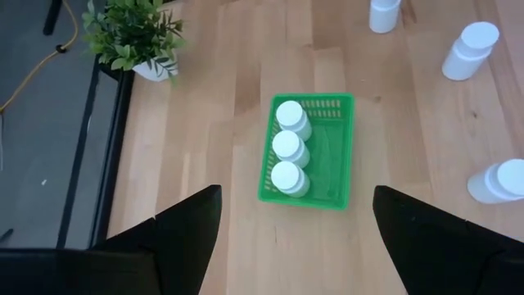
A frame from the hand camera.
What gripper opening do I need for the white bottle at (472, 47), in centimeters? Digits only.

4.0

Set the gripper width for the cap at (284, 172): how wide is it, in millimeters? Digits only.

35

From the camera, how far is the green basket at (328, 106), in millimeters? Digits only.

374

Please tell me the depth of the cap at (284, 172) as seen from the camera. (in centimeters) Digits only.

33.0

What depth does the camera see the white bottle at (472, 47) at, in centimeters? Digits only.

30.4

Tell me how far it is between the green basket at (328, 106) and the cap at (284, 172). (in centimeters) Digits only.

11.9

